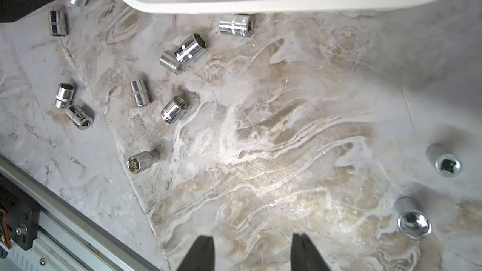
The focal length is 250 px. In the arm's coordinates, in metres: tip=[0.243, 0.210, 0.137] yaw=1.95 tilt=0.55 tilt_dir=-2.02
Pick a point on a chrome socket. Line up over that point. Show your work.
Chrome socket: at (177, 105)
Going straight down, the gripper lands at: (312, 160)
Error right in the picture ≈ -0.121 m
Error up in the picture ≈ 0.039 m
Picture right, in the arm's axes = (cos(yaw), sin(yaw)) = (cos(1.95), sin(1.95)) = (-0.370, 0.929)
Picture up, in the arm's axes = (-sin(yaw), cos(yaw)) = (-0.929, -0.370)
Move = error right × picture right + error up × picture up = -0.121 × (-0.370, 0.929) + 0.039 × (-0.929, -0.370) = (0.009, -0.127) m
Goal = tip + move = (0.243, 0.210) + (0.009, -0.127) = (0.252, 0.083) m
Distance to move = √(0.009² + (-0.127)²) = 0.127 m
Lined up before moving (within 0.02 m)? 0.127 ≥ 0.02, so no
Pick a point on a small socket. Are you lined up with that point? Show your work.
Small socket: at (81, 119)
Going straight down, the gripper lands at: (312, 160)
Error right in the picture ≈ -0.255 m
Error up in the picture ≈ 0.020 m
Picture right, in the arm's axes = (cos(yaw), sin(yaw)) = (cos(1.95), sin(1.95)) = (-0.370, 0.929)
Picture up, in the arm's axes = (-sin(yaw), cos(yaw)) = (-0.929, -0.370)
Move = error right × picture right + error up × picture up = -0.255 × (-0.370, 0.929) + 0.020 × (-0.929, -0.370) = (0.076, -0.244) m
Goal = tip + move = (0.243, 0.210) + (0.076, -0.244) = (0.319, -0.034) m
Distance to move = √(0.076² + (-0.244)²) = 0.256 m
Lined up (within 0.02 m)? 0.256 ≥ 0.02, so no
